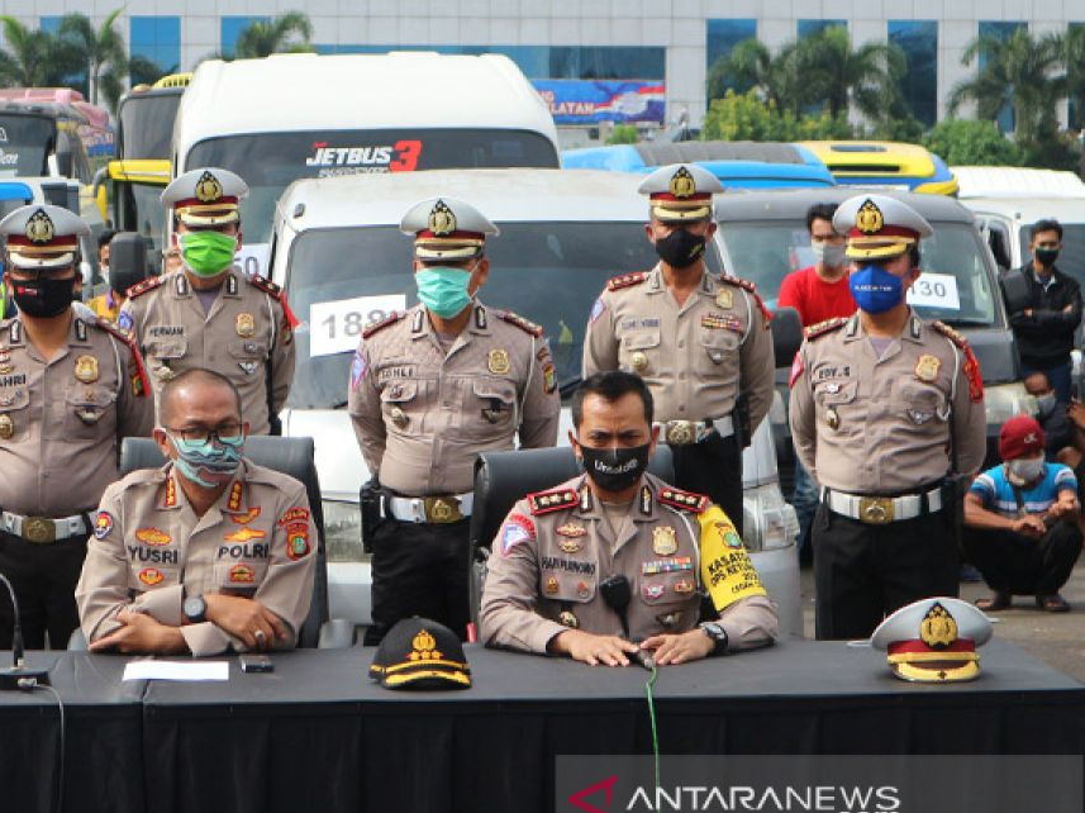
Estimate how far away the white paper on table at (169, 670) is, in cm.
907.8
